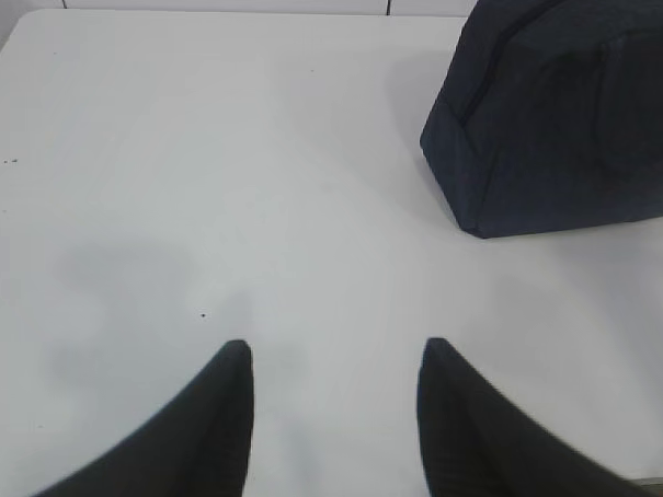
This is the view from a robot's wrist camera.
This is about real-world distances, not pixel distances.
I'd like to know the distance between the point at (166, 41) and the point at (458, 240).
Answer: 43.0 cm
Answer this for the image: the point at (458, 240) closer to the camera than the point at (387, 129)?
Answer: Yes
Say whether the point at (215, 261) sits closer to the lens than the point at (166, 41) does.
Answer: Yes
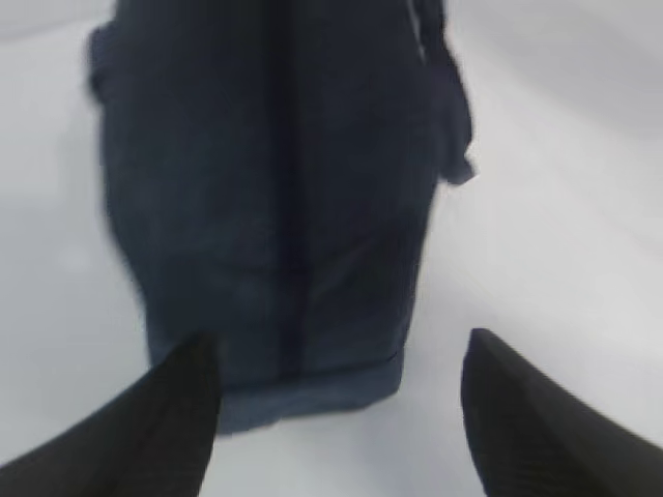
I'd like to know the distance between the point at (391, 434) and the point at (610, 100).
Answer: 35.5 cm
Answer this for the image: the point at (391, 434) closer to the camera than the point at (59, 467)?
Answer: No
Say whether the point at (610, 100) sits closer to the lens than the point at (595, 250) does.
Answer: No
